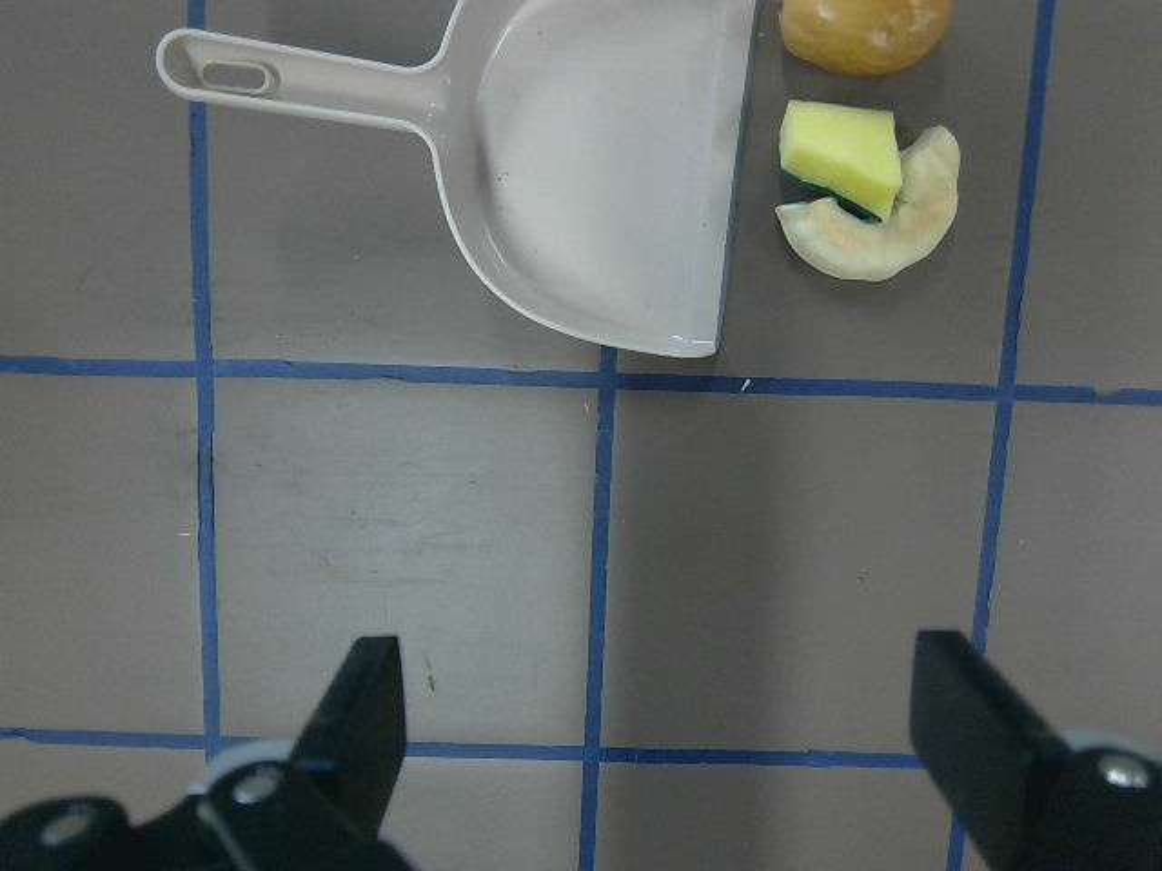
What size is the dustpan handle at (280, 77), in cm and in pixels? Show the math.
Actual span ≈ 13.2 cm
Edges: (157, 59), (446, 102)
Span in the image = √((446 - 157)² + (102 - 59)²) = 292 px
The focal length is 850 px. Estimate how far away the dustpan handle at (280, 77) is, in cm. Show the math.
Distance = focal length × actual span / span in the image = 850 × 13.2 / 292 = 38.4 cm
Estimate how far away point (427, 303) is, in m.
0.50
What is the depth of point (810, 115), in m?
0.45
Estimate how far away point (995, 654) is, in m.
0.53
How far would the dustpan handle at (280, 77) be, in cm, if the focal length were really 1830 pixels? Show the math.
Distance = focal length × actual span / span in the image = 1830 × 13.2 / 292 = 82.7 cm
